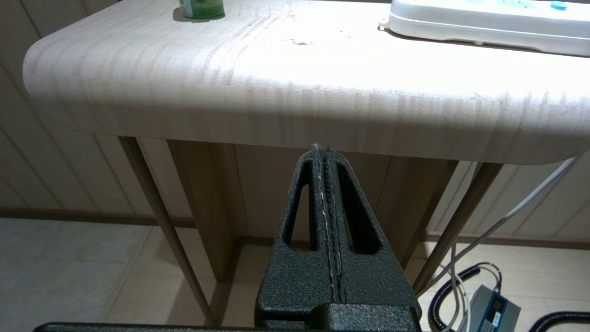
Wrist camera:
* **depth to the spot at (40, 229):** 1001 mm
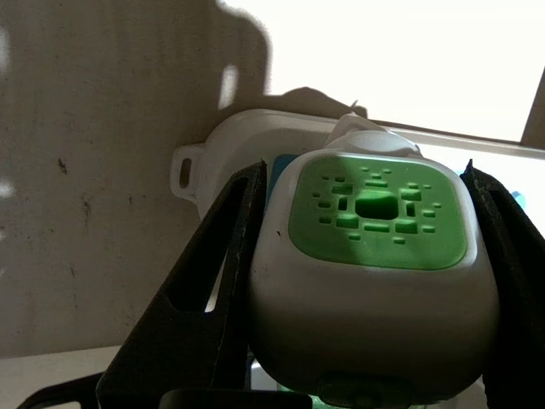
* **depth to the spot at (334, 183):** 95 mm
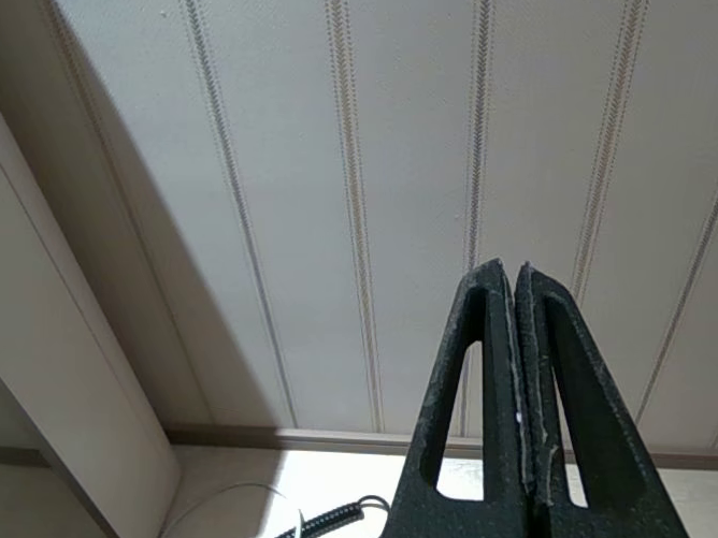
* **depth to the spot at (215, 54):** 479 mm
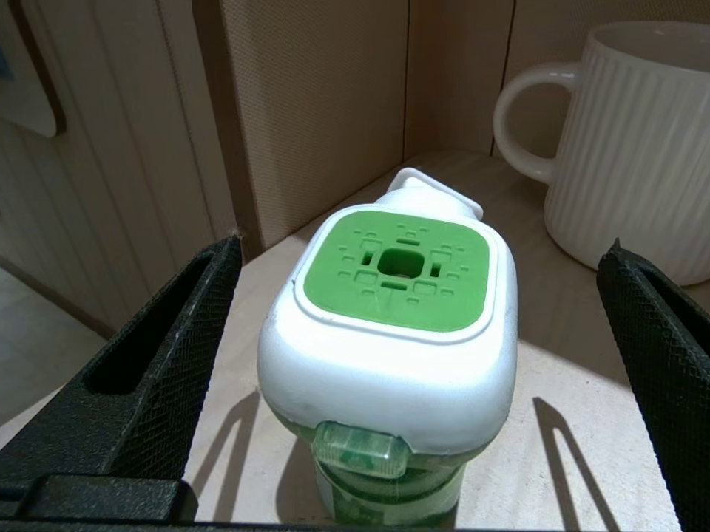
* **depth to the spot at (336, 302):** 87 mm
